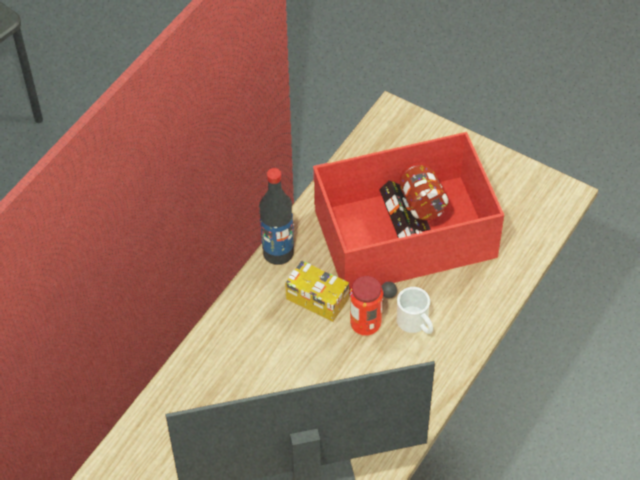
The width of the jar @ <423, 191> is 0.09 m.
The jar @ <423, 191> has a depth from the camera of 3.42 m.
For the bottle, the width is 0.07 m.
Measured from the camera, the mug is 3.41 m away.
